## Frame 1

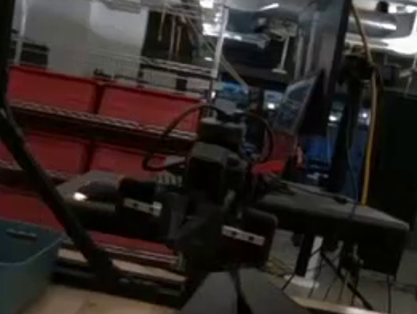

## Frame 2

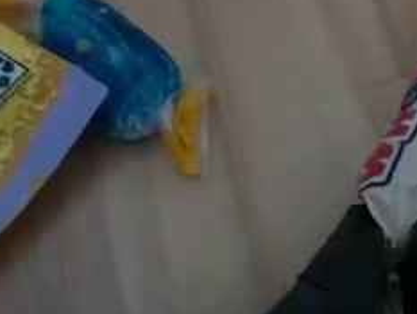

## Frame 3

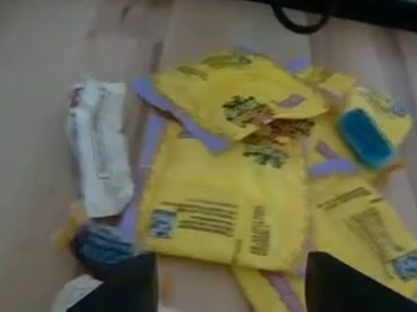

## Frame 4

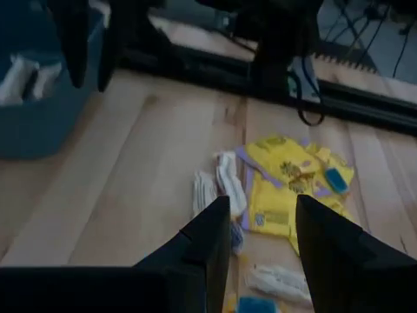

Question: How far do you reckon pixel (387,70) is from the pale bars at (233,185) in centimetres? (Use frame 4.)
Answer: Around 299 cm, point to point.

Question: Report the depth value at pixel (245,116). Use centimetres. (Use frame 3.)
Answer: Looks like 22 cm.

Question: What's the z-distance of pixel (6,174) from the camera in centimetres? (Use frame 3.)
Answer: 19 cm, roughly.

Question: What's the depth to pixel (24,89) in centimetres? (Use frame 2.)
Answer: Somewhere near 11 cm.

